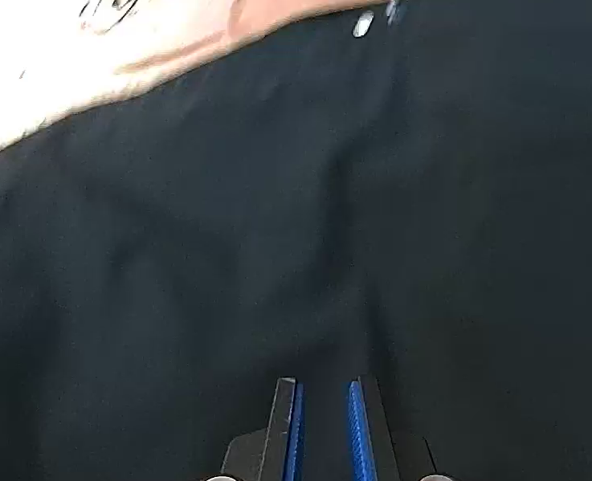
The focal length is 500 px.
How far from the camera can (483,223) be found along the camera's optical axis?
185 mm

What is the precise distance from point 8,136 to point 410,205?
78.0 cm

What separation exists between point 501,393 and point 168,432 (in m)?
0.133

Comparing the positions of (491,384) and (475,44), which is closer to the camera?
(491,384)

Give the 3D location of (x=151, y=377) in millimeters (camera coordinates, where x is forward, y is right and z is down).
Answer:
(215, -66, 61)

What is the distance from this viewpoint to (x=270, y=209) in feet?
0.801

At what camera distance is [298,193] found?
9.49 inches

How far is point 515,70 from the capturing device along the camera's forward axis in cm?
20.9

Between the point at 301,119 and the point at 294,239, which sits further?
the point at 301,119

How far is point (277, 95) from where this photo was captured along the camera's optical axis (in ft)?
0.956

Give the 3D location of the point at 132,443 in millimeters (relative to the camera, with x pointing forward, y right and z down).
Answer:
(197, -72, 88)

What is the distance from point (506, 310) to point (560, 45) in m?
0.136

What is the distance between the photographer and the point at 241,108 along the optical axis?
30.3cm

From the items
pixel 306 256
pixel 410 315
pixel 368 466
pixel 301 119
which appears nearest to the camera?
pixel 368 466

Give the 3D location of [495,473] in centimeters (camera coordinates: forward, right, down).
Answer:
(14.2, 6.5, 7.6)

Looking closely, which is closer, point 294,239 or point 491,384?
point 491,384

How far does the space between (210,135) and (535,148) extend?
0.190 metres

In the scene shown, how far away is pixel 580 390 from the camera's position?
5.48 inches

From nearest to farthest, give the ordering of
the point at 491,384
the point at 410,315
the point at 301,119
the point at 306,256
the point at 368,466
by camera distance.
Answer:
the point at 368,466 < the point at 491,384 < the point at 410,315 < the point at 306,256 < the point at 301,119

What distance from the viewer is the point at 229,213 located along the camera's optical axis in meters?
0.256

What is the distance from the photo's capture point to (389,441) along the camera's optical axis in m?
0.091

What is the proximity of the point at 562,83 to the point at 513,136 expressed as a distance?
0.038 meters

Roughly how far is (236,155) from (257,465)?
0.213 metres
